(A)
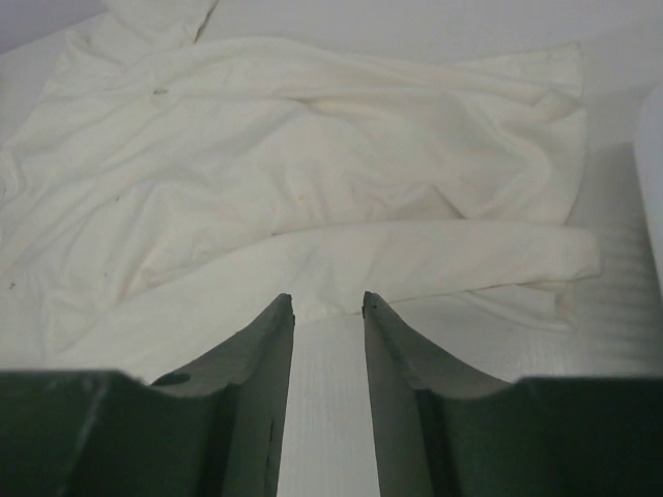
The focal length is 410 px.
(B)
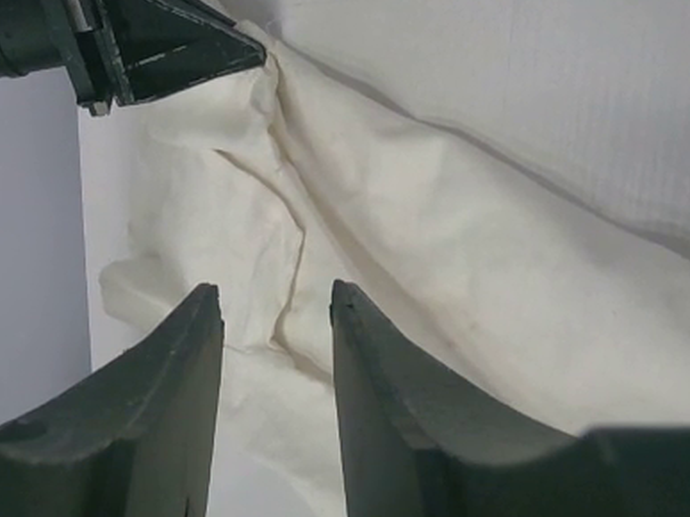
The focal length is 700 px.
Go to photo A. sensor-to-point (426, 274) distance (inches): 11.5
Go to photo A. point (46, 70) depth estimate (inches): 22.0
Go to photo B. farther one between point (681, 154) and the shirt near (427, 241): shirt near (427, 241)
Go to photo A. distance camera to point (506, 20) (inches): 13.0
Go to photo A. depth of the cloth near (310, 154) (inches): 14.2
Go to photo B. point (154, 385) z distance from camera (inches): 3.5
